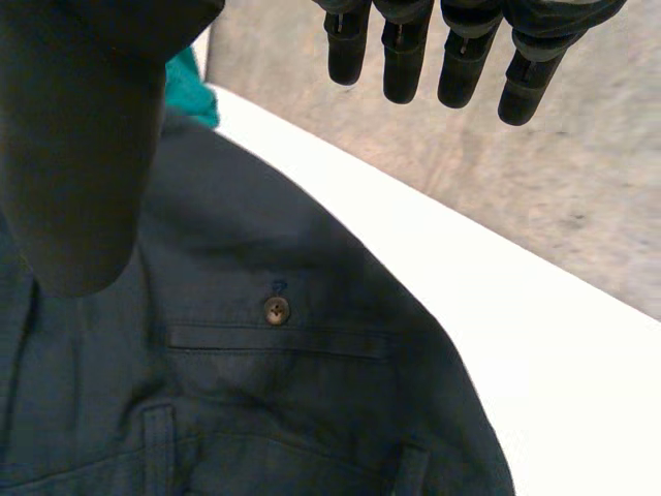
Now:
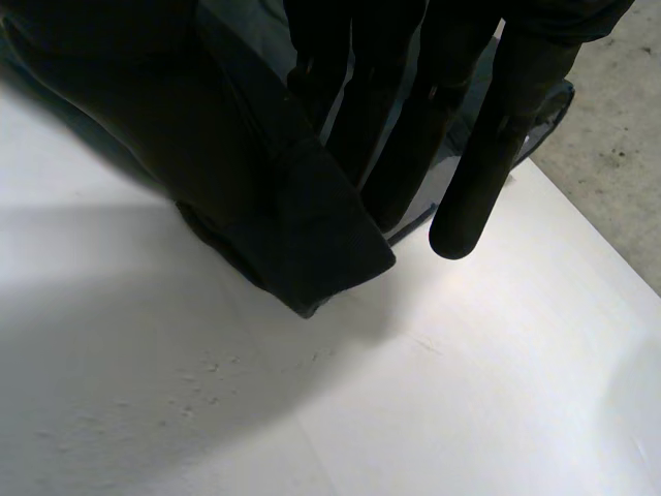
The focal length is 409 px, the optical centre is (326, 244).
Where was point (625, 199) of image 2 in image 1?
[599, 252]
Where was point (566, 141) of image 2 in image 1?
[529, 217]
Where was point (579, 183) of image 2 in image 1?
[555, 248]
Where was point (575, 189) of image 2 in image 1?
[554, 254]
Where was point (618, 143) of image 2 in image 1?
[571, 209]
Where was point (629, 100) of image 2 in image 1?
[565, 176]
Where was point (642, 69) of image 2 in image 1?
[564, 151]
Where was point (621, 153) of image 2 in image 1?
[579, 216]
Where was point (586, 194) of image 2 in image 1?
[564, 256]
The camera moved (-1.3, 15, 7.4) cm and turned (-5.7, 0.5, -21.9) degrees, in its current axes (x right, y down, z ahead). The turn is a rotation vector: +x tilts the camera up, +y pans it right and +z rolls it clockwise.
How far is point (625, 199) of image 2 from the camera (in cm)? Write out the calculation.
Same point in image 1: (599, 252)
Lens distortion: small
Corrected for the turn = (599, 252) rotated by (5.7, -0.5, 21.9) degrees = (577, 312)
Parallax in y = 312 - 199 = 113 px
Pixels from centre = 312 - 244 = 68 px
Depth = (focal length · move down - pixels from centre · move ahead) / parallax = (409 · 15 - 68 · 7.4) / 113 = (6135 - 503.2) / 113 = 5631.8 / 113 = 49.8 cm
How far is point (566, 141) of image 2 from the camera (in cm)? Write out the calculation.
Same point in image 1: (529, 217)
Lens distortion: small
Corrected for the turn = (529, 217) rotated by (5.7, -0.5, 21.9) degrees = (528, 254)
Parallax in y = 254 - 141 = 113 px
Pixels from centre = 254 - 244 = 10 px
Depth = (focal length · move down - pixels from centre · move ahead) / parallax = (409 · 15 - 10 · 7.4) / 113 = (6135 - 74) / 113 = 6061 / 113 = 53.6 cm
